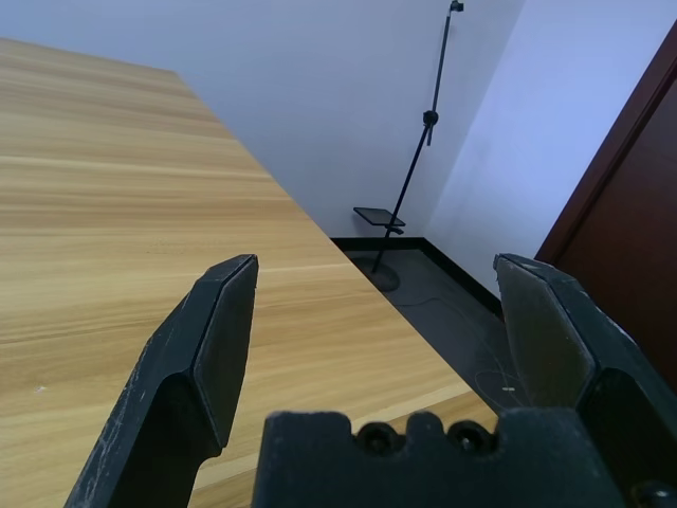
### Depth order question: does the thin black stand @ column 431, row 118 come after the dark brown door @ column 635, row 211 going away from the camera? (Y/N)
Y

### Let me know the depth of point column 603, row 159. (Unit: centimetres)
About 172.0 centimetres

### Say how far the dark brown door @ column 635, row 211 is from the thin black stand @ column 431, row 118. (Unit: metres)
About 0.937 metres

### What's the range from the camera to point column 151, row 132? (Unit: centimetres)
About 58.2 centimetres

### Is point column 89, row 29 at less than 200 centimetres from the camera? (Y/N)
Y

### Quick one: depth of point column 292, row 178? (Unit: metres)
About 1.779 metres

